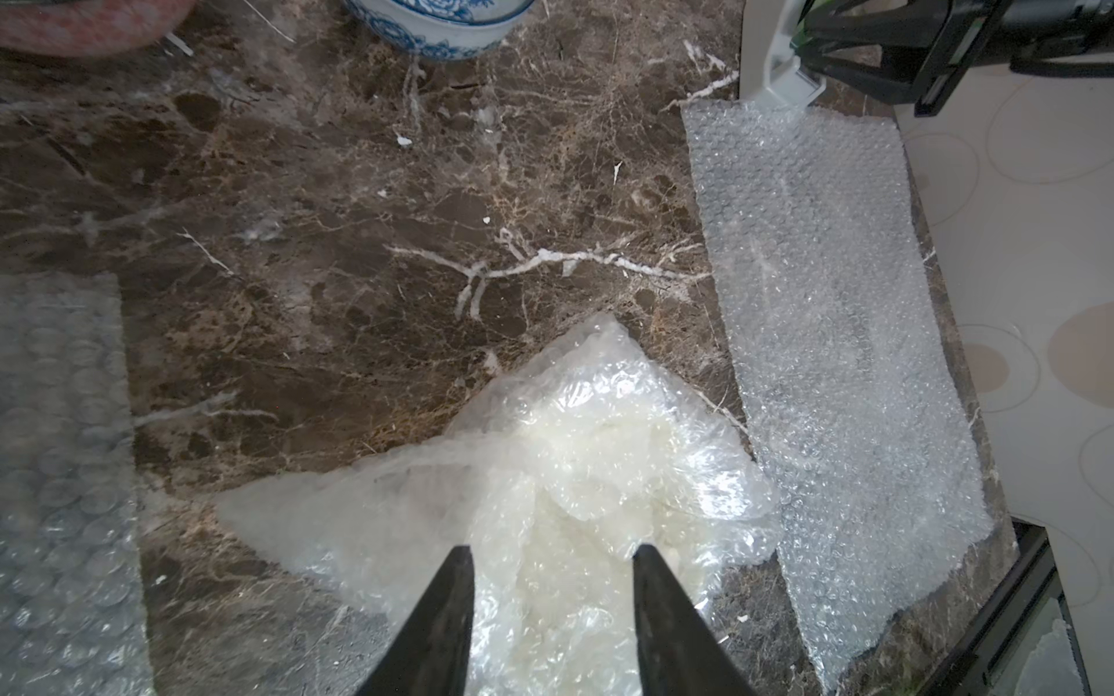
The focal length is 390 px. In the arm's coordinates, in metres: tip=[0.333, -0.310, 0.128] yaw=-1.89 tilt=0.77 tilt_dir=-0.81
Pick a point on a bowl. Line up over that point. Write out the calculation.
Bowl: at (442, 30)
Spot straight below the gripper: (459, 497)
Error right in the image ≈ -0.026 m
Error up in the image ≈ 0.191 m
Image right, in the arm's axes = (cos(yaw), sin(yaw)) = (cos(-1.89), sin(-1.89)) = (-0.314, -0.949)
Image up, in the arm's axes = (-sin(yaw), cos(yaw)) = (0.949, -0.314)
Move = error right × image right + error up × image up = -0.026 × (-0.314, -0.949) + 0.191 × (0.949, -0.314) = (0.189, -0.035) m
Target = tip + move = (0.333, -0.310) + (0.189, -0.035) = (0.522, -0.345) m
Length of the move = √(0.189² + (-0.035)²) = 0.192 m
Lined up already (within 0.02 m)? 0.192 ≥ 0.02, so no
